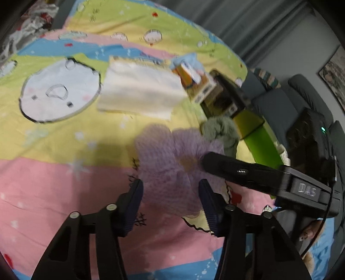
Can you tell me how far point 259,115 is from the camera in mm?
254

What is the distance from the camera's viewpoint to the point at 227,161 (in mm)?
97

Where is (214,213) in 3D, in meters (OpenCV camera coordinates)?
(0.027, 0.042, 0.074)

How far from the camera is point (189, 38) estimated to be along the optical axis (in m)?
0.437

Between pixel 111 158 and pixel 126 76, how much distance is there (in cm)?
10.2

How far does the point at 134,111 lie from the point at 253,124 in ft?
0.863

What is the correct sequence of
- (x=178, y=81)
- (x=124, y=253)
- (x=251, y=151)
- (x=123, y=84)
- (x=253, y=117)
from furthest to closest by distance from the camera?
1. (x=251, y=151)
2. (x=253, y=117)
3. (x=178, y=81)
4. (x=123, y=84)
5. (x=124, y=253)

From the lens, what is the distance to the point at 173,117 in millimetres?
224

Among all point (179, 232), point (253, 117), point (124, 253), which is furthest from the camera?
point (253, 117)

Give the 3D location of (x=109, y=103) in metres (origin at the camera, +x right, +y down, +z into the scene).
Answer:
(-0.078, -0.056, 0.150)

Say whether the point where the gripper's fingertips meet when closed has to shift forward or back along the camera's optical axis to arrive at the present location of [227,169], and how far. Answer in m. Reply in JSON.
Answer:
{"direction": "back", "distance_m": 0.036}

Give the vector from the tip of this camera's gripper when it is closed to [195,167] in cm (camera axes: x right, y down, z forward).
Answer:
(2.7, -1.3, 1.3)

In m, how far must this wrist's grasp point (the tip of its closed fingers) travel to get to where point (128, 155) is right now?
0.059

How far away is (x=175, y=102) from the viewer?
0.639 feet

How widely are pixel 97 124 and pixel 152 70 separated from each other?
0.112 meters

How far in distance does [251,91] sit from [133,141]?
0.989 metres

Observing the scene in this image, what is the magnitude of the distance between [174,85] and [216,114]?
0.407 feet

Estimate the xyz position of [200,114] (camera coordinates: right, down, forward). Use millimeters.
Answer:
(66, -74, 284)

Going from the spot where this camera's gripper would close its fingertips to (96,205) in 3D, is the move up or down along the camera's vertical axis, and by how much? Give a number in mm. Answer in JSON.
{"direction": "down", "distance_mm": 19}

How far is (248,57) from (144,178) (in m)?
1.560

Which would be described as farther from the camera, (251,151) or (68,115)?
(251,151)

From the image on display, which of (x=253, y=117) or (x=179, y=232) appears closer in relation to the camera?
(x=179, y=232)

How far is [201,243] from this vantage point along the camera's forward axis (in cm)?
11.5

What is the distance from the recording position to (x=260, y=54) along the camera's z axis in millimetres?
939

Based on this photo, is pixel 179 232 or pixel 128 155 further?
pixel 128 155

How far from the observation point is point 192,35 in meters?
0.432

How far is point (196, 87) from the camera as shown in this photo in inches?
10.95
